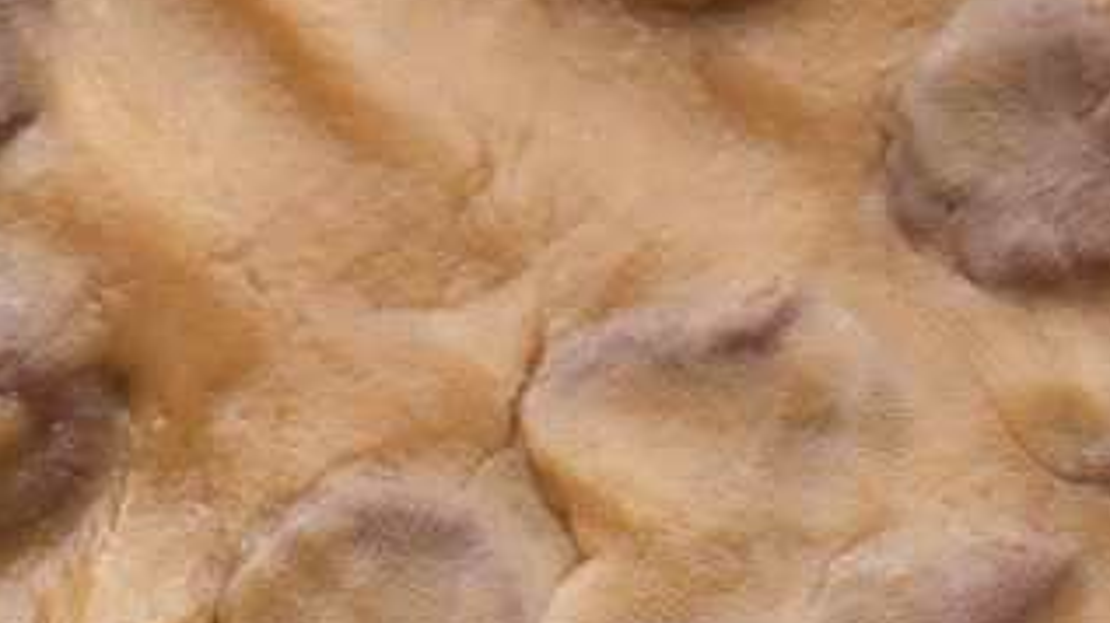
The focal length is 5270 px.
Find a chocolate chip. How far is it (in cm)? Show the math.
Position in the image: (709, 421)
Opposite edges: (523, 439), (891, 397)
Size in the image = √((891 - 523)² + (439 - 397)²) = 370 px
Real size ≈ 2.4 cm
Distance from the camera = focal length × real size / size in the image = 5270 × 2.4 / 370 = 34.2 cm
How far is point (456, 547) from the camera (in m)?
0.335
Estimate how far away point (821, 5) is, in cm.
34.6
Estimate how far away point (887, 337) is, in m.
0.341
